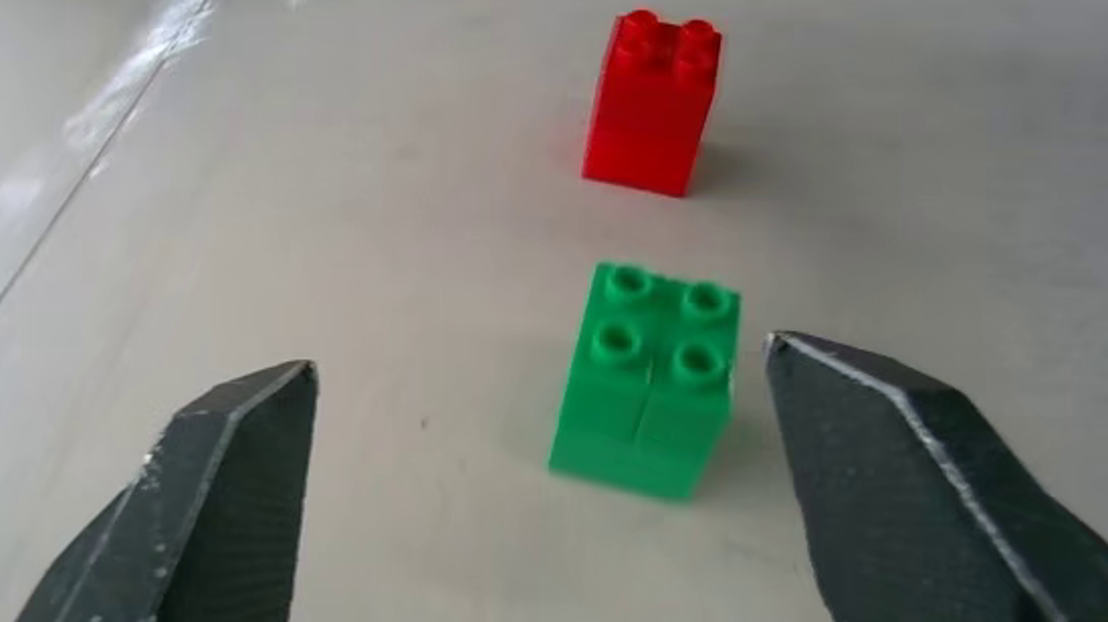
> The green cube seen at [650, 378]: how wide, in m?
0.031
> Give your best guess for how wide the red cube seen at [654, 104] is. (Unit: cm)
3.0
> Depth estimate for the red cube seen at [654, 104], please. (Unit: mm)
217
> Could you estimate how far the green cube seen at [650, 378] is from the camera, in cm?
15.3
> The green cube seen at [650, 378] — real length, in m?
0.048
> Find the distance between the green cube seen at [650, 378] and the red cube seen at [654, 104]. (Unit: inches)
3.8
